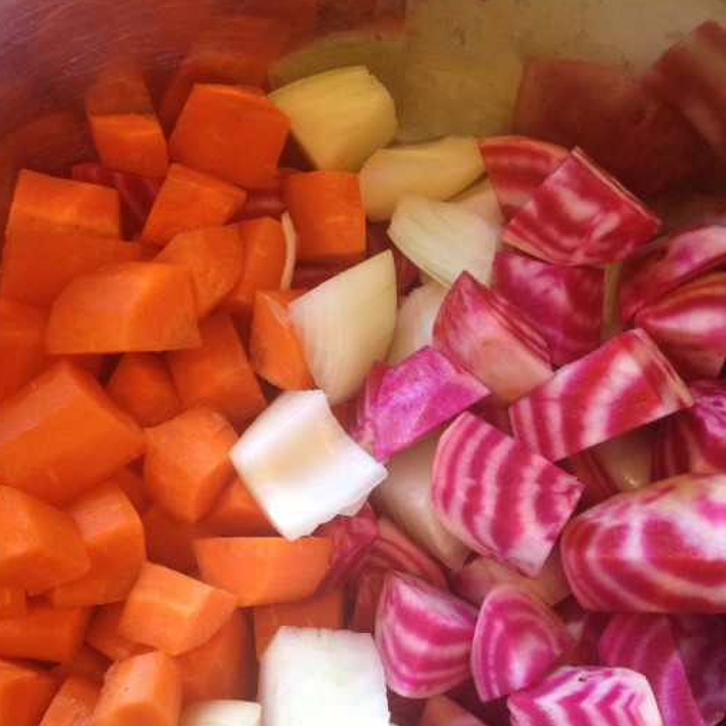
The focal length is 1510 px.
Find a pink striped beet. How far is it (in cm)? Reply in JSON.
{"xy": [600, 397], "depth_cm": 25.2}
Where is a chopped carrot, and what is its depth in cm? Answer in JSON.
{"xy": [57, 434], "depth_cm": 25.3}
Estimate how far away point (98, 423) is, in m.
0.254
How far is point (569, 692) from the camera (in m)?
0.246
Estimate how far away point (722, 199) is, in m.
0.263
